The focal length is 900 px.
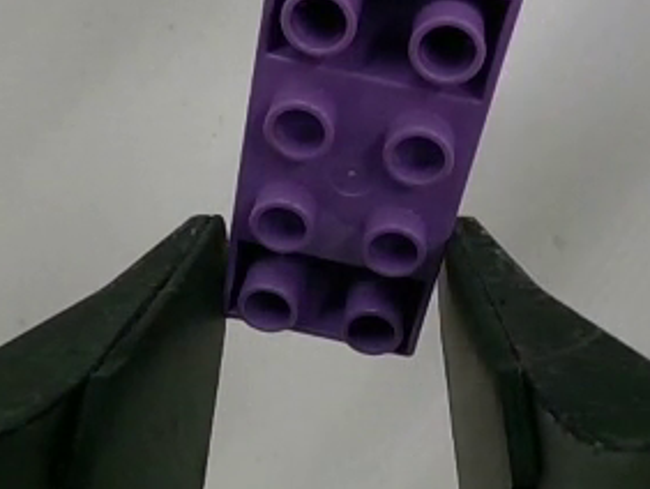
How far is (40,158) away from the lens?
1.289ft

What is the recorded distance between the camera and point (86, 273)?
38.1cm

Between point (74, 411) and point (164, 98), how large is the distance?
12.97 inches

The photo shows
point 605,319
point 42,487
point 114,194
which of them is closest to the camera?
point 42,487

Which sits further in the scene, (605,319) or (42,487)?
(605,319)

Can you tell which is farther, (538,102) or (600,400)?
(538,102)

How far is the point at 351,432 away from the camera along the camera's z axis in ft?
1.183

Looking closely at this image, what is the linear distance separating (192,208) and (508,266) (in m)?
0.280

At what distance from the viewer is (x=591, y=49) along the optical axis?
381 millimetres

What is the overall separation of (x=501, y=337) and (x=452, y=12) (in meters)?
0.044

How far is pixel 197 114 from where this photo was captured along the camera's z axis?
39.1cm

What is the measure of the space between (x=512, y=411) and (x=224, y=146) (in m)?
0.325

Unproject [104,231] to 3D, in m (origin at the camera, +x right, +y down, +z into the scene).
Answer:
(-0.092, -0.006, 0.384)

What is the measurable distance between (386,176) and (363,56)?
0.058ft

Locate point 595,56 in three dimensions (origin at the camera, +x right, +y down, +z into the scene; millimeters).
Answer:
(118, -81, 381)

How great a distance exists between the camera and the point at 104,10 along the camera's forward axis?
1.327ft

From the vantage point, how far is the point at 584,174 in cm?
37.2

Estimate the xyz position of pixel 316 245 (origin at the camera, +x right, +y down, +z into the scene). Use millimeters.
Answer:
(-1, 0, 135)

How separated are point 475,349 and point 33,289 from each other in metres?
0.321

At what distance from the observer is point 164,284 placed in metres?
0.113

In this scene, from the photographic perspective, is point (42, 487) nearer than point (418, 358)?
Yes

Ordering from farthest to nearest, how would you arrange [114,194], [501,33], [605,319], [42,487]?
1. [114,194]
2. [605,319]
3. [501,33]
4. [42,487]

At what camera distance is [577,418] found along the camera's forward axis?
6.9cm
